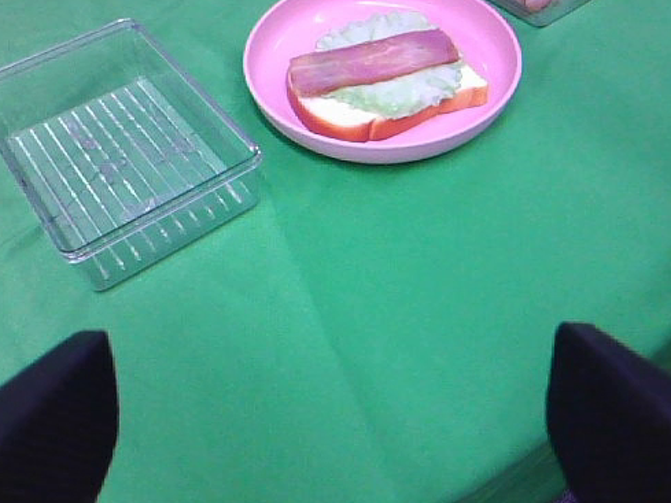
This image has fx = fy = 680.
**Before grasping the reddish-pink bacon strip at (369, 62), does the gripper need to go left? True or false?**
false

